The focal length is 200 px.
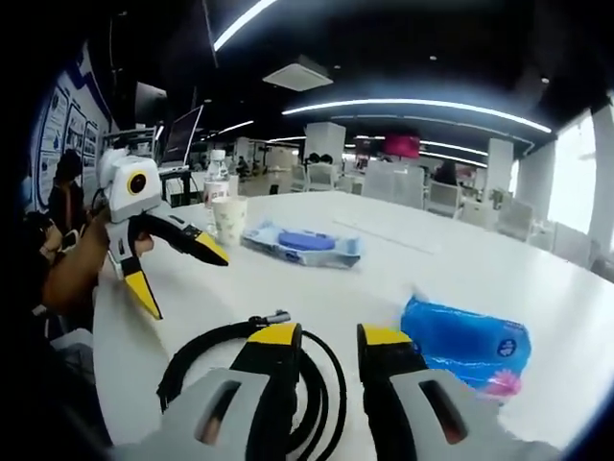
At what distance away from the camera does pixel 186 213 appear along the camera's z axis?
20.52 inches

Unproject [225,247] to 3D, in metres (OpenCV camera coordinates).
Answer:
(-0.186, 0.024, 0.343)

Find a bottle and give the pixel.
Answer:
(219, 178)

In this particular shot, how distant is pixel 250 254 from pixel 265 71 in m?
3.838

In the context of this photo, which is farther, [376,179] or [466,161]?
[466,161]

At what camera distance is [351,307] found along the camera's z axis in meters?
0.229

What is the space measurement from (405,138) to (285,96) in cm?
286.6

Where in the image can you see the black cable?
(203, 342)

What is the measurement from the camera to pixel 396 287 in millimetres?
276

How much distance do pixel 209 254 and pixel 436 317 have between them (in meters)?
0.230

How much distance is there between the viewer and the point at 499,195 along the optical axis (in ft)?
7.820

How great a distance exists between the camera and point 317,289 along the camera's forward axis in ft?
0.844

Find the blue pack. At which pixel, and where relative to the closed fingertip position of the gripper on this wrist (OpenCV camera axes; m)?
(465, 346), offset (0.099, 0.033, -0.012)

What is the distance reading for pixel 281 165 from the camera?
4.953 m

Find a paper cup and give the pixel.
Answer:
(227,219)

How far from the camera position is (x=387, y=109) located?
407.3 centimetres

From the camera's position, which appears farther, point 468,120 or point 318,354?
point 468,120

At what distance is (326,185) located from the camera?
3.135 m

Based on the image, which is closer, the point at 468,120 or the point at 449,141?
the point at 468,120

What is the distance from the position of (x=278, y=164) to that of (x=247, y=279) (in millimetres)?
5176

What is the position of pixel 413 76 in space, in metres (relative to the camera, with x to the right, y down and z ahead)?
(1.416, -2.594, 2.377)
